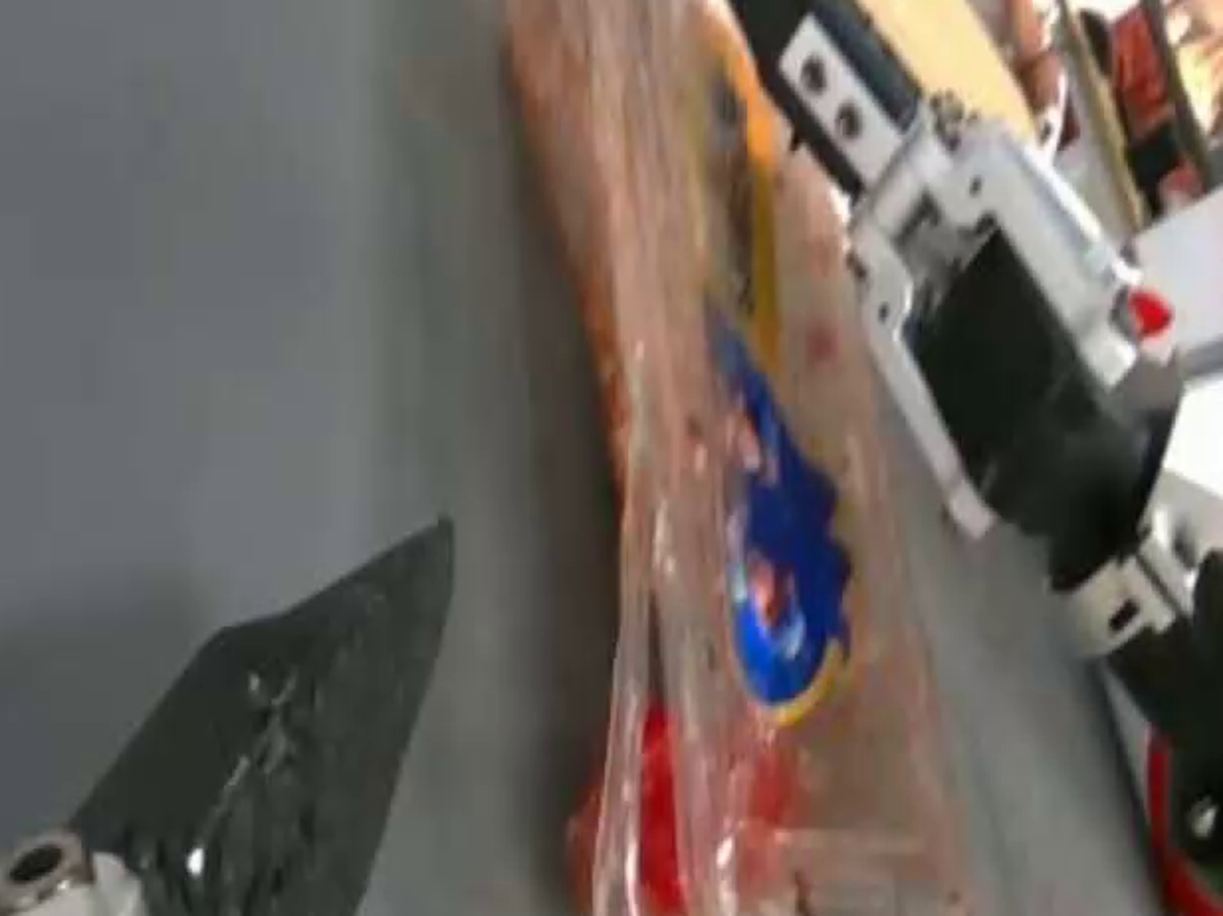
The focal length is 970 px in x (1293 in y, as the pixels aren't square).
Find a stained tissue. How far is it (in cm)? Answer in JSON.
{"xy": [242, 803], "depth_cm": 8.4}
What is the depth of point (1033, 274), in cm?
17.8
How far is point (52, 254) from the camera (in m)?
0.129
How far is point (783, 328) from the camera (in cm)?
23.5
